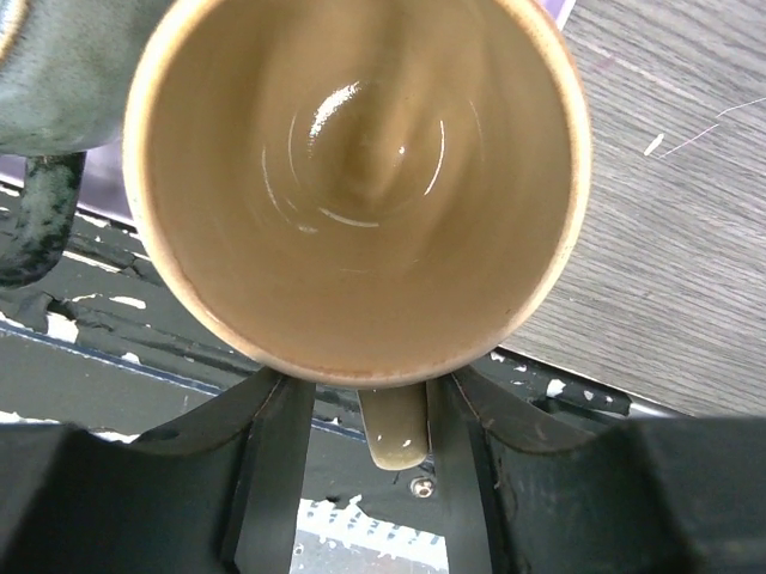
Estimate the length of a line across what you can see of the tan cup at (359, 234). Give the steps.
True size ≈ 8.2 cm
Edges: (140, 234), (577, 234)
Size in pixels = 577 − 140 = 437 px
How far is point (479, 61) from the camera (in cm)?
10.8
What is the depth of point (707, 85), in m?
0.16
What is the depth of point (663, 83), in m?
0.16
